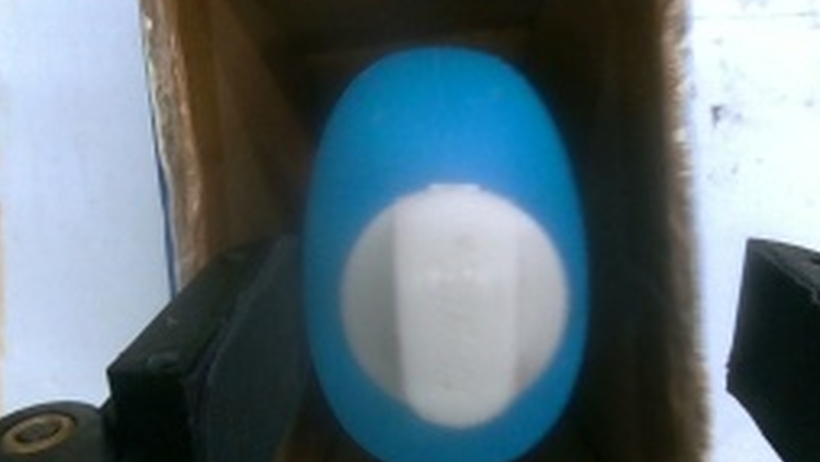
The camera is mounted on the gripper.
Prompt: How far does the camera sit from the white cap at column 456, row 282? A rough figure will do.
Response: about 9 centimeters

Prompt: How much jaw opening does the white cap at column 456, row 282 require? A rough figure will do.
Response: about 3 centimeters

